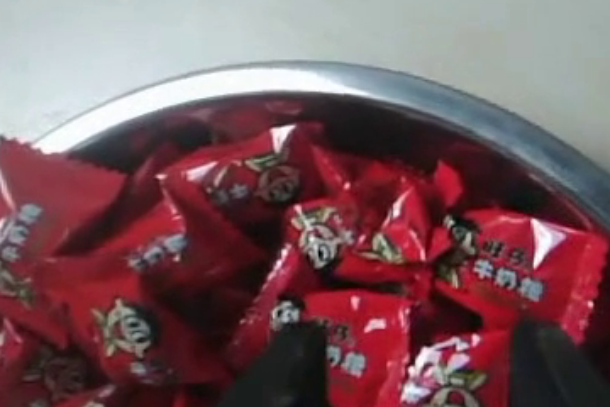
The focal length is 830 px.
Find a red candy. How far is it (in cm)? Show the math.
Pixel: (49, 197)
Edge pixels: (9, 315), (63, 156)
Size in the image = √((63 - 9)² + (315 - 156)²) = 168 px
True size ≈ 4.0 cm
Distance = focal length · true size / size in the image = 830 · 4.0 / 168 = 19.8 cm
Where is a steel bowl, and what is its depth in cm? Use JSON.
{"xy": [404, 117], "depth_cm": 17.2}
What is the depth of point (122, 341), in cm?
16.8
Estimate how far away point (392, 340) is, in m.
0.17
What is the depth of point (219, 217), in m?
0.19
